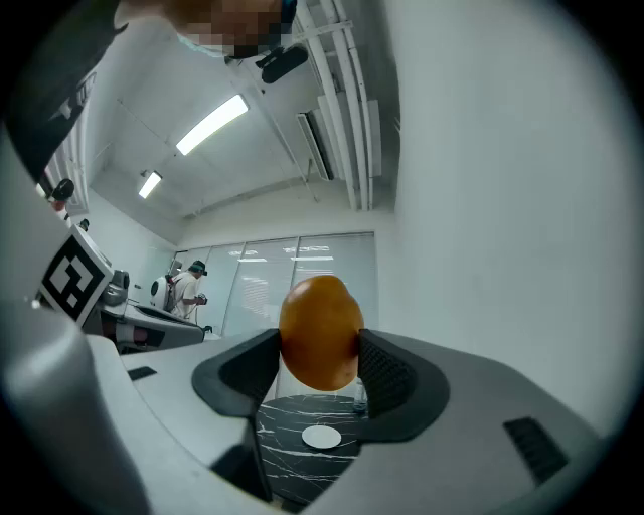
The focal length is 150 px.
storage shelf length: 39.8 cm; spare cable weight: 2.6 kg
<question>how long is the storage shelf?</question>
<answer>39.8 cm</answer>
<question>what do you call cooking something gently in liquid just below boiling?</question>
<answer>simmering</answer>
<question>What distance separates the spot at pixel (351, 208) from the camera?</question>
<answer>around 2.11 meters</answer>
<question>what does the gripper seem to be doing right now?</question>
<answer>it's holding a round orange fruit-like object above a dark table, maybe to put it on the white disc below.</answer>
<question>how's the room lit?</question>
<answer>it's brightly lit by long white lights on the ceiling.</answer>
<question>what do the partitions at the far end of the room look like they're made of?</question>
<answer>they look like they're made of glass panels.</answer>
